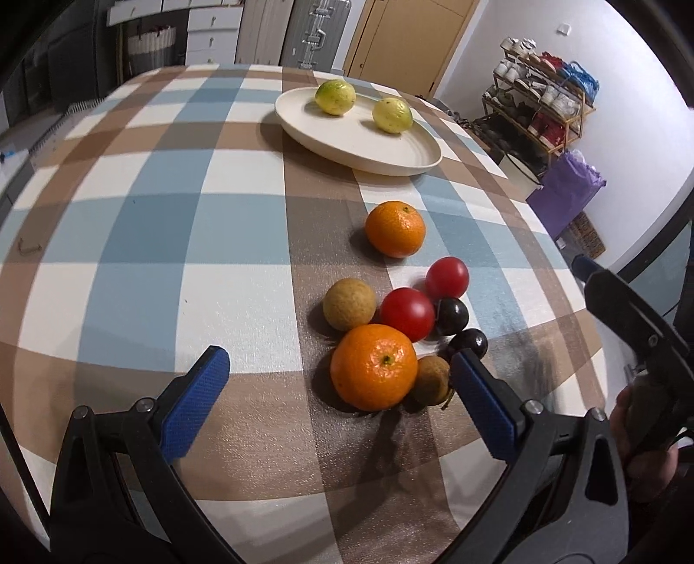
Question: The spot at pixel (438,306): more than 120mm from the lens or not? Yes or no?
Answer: Yes

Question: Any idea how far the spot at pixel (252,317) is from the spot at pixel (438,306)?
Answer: 118mm

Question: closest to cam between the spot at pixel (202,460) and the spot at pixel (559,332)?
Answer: The spot at pixel (202,460)

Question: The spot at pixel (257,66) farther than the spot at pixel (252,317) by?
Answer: 294mm

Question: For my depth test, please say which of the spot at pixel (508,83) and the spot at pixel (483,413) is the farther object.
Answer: The spot at pixel (508,83)

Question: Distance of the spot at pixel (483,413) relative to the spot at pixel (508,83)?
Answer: 2100mm

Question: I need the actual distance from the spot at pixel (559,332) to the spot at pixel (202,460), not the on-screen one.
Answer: 351mm

